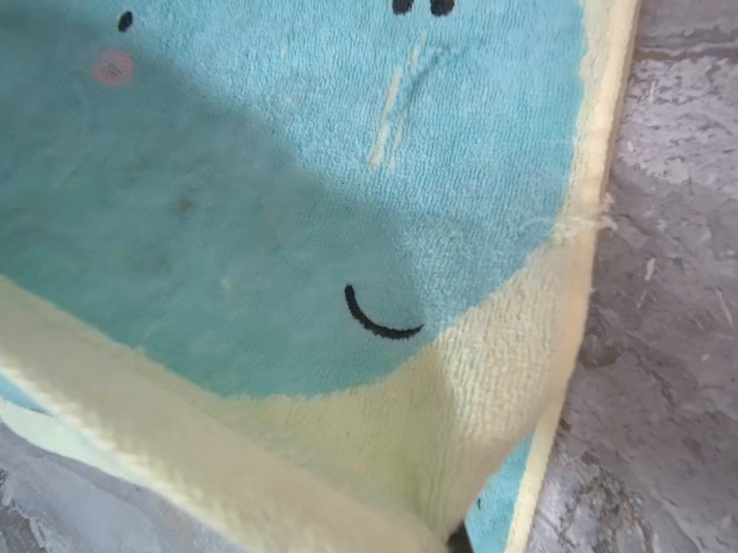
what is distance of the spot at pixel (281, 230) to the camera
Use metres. It's roughly 0.151 m from the lens.
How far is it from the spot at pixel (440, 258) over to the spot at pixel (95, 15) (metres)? They're about 0.174 m apart.
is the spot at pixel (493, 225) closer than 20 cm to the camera yes
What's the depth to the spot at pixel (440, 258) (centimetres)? Approximately 12.8 cm.
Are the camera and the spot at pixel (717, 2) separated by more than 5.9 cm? yes
